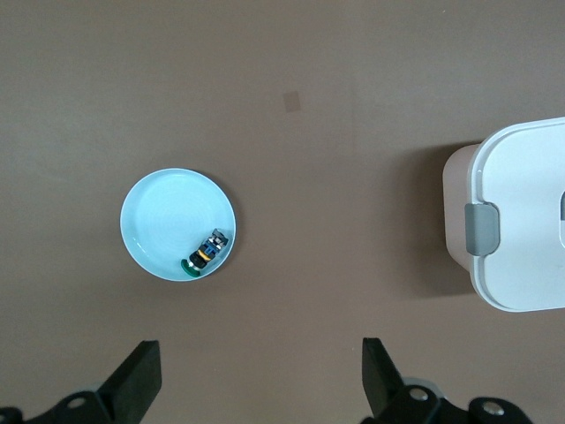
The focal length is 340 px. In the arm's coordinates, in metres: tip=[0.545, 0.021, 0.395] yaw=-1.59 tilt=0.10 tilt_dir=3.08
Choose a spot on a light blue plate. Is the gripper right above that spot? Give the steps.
Light blue plate: pixel (175, 207)
Going straight down, the gripper lands at: (279, 208)
Gap right in the picture ≈ -0.170 m
Gap up in the picture ≈ 0.007 m
Picture right, in the arm's axes = (cos(yaw), sin(yaw)) = (cos(-1.59), sin(-1.59)) = (-0.019, -1.000)
Picture up, in the arm's axes = (-sin(yaw), cos(yaw)) = (1.000, -0.019)
Move = gap right × picture right + gap up × picture up = -0.170 × (-0.019, -1.000) + 0.007 × (1.000, -0.019) = (0.010, 0.170) m
Target = tip + move = (0.545, 0.021) + (0.010, 0.170) = (0.555, 0.191) m
Distance to move = √(0.010² + 0.170²) = 0.170 m
Lined up (within 0.02 m)? 0.170 ≥ 0.02, so no
